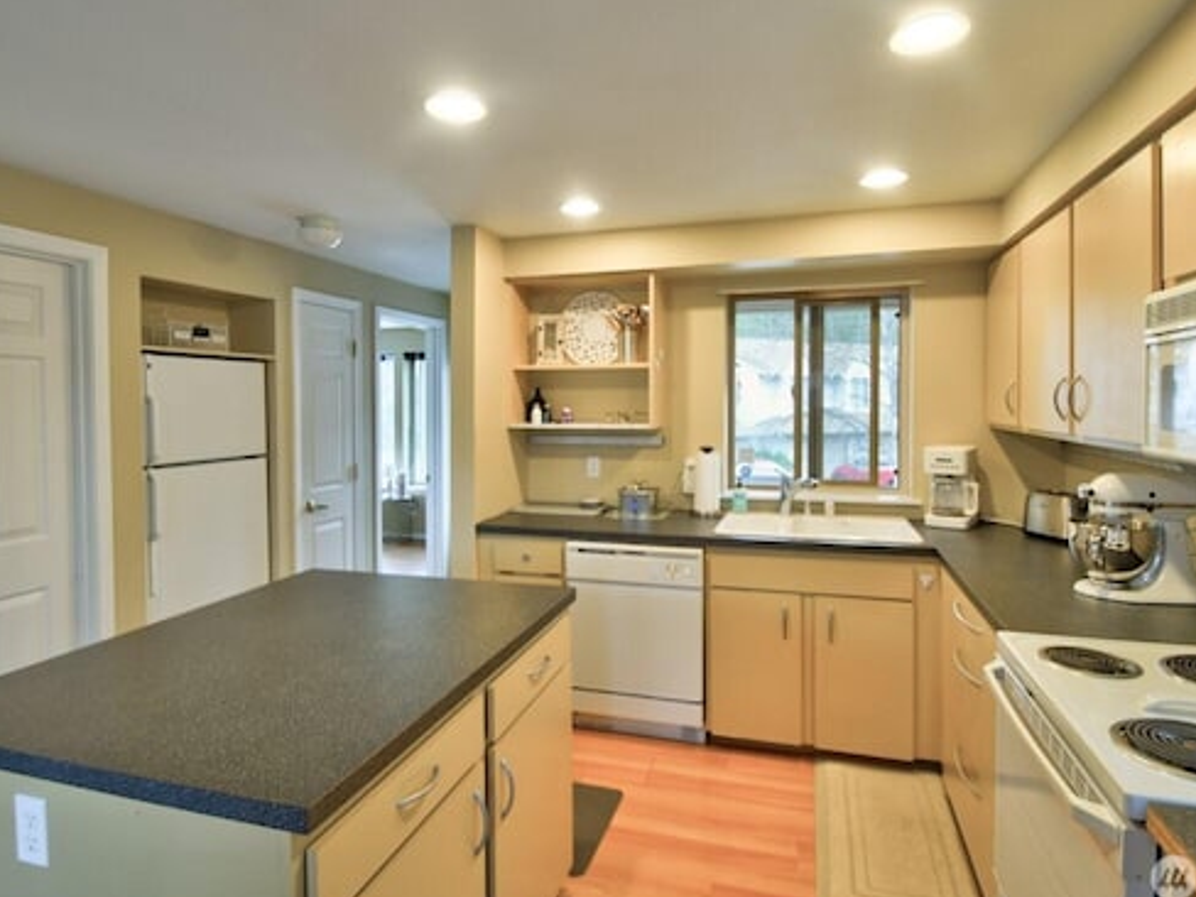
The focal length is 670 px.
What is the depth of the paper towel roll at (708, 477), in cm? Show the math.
Edge pixels: (708, 445), (708, 516)
True size ≈ 35.1 cm
Size in the image = 516 − 445 = 71 px
Distance from the camera = focal length × true size / size in the image = 670 × 35.1 / 71 = 331.2 cm
